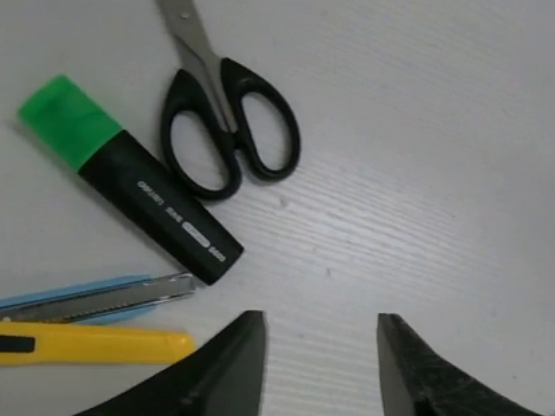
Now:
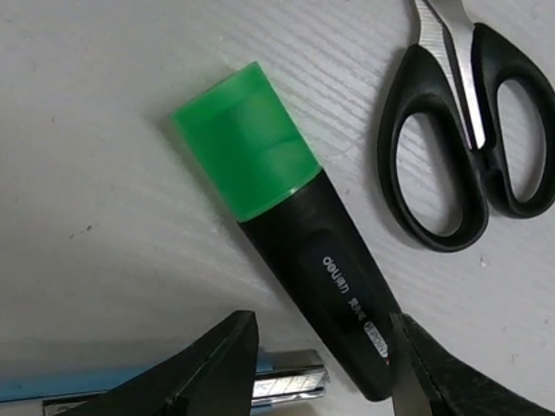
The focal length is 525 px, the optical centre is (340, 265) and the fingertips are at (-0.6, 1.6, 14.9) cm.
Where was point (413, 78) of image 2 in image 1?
[180, 88]
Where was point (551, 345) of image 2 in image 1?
[359, 260]
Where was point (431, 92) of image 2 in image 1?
[194, 97]
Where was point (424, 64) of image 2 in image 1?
[187, 81]
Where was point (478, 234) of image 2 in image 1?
[236, 188]
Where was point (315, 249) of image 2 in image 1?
[130, 175]
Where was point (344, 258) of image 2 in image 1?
[155, 183]
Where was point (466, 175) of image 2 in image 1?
[223, 151]
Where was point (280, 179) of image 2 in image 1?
[94, 138]
